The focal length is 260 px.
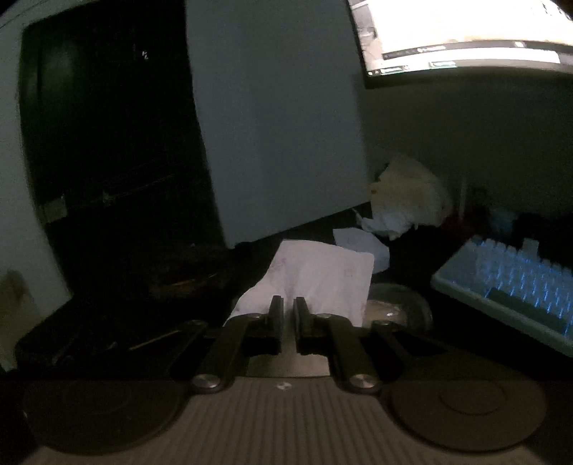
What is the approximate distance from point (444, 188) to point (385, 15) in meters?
0.360

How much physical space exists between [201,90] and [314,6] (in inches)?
27.13

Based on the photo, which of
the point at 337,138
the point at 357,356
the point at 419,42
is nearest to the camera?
the point at 357,356

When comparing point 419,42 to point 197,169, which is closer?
point 419,42

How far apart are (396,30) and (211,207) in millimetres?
1247

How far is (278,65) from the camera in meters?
0.999

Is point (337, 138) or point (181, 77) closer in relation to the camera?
point (337, 138)

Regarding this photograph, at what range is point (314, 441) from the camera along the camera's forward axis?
36 millimetres

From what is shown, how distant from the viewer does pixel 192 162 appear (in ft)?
4.147

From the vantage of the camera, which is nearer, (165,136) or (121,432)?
(121,432)

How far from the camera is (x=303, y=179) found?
1164 mm

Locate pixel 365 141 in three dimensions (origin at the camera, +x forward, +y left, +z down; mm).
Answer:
(804, -275, -295)

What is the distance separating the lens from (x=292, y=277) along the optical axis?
0.135 meters

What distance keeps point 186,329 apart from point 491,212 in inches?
20.88

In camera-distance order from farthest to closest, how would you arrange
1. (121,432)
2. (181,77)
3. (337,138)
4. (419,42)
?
(181,77)
(337,138)
(419,42)
(121,432)

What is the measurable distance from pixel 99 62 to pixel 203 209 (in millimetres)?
971

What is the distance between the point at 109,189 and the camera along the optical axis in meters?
1.074

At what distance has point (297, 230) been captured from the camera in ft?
1.908

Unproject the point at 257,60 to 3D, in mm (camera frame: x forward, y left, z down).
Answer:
(1103, 110, -834)

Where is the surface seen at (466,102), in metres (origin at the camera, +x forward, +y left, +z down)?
(0.445, -0.427, -0.298)

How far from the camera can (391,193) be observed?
0.523m

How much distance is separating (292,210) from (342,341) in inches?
49.52

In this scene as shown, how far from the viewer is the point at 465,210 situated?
1.526 ft
